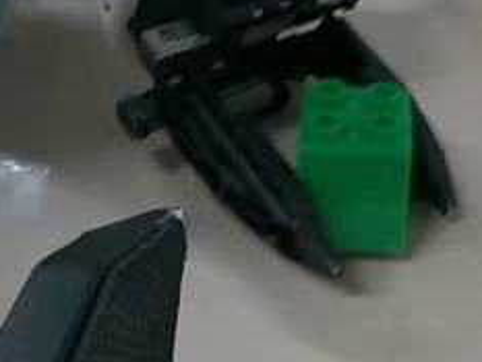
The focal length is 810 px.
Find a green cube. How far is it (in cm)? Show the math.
Location: (354, 133)
Opposite edges: (350, 250), (358, 87)
Size in the image = √((358 − 350)² + (250 − 87)²) = 163 px
Physical size ≈ 4.6 cm
Depth = focal length × physical size / size in the image = 810 × 4.6 / 163 = 22.9 cm
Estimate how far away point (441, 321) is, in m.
0.221
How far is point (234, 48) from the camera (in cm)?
24.1
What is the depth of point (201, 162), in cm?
23.5
